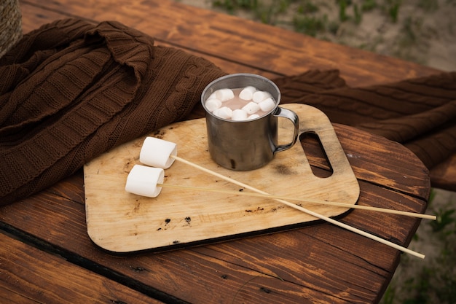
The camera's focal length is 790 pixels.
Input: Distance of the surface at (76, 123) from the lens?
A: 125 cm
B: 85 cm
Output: B: 85 cm
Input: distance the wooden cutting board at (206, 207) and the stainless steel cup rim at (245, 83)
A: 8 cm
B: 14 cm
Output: B: 14 cm
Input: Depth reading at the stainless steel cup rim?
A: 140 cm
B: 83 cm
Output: B: 83 cm
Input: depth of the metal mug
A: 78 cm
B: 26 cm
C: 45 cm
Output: A: 78 cm
